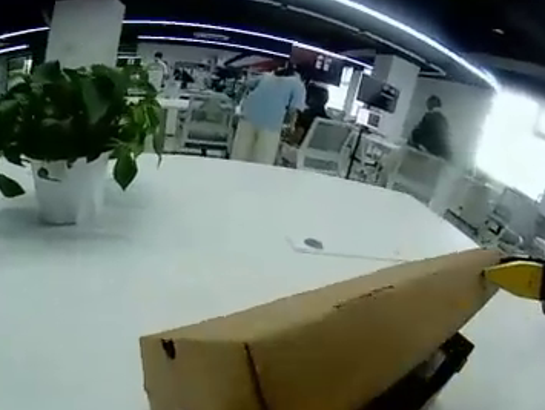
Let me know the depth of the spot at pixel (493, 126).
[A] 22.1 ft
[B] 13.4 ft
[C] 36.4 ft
[B] 13.4 ft
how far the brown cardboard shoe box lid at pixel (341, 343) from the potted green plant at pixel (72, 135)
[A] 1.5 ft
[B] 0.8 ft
[A] 1.5 ft
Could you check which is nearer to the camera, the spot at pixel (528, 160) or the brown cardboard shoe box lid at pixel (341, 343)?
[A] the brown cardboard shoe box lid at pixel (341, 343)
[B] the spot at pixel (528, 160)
[A] the brown cardboard shoe box lid at pixel (341, 343)
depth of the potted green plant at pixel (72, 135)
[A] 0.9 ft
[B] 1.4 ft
[B] 1.4 ft
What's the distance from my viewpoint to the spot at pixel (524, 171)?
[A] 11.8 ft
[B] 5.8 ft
[A] 11.8 ft
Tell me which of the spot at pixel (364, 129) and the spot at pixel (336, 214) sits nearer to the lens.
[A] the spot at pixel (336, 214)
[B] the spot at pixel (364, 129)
[A] the spot at pixel (336, 214)
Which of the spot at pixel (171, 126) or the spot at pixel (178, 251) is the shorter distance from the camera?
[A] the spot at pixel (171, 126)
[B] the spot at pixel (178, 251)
[B] the spot at pixel (178, 251)
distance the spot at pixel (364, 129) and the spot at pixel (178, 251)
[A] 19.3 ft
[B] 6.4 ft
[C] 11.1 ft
[C] 11.1 ft
